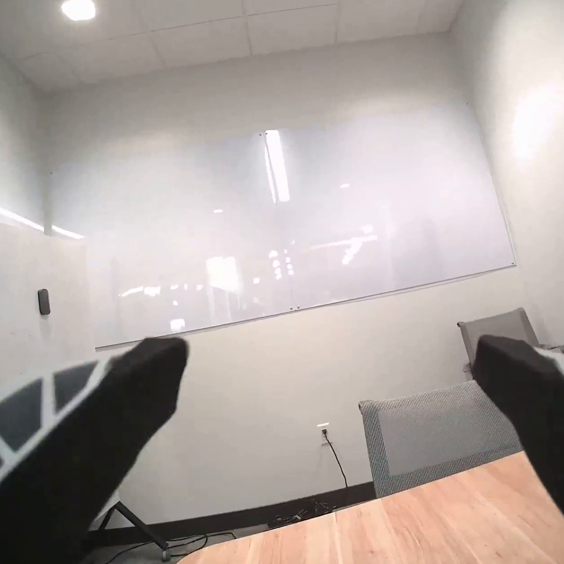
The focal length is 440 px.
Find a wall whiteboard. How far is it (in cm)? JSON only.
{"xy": [196, 244], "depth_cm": 279.1}
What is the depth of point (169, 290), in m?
2.722
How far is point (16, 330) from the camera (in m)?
1.786
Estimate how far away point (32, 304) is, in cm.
193.8
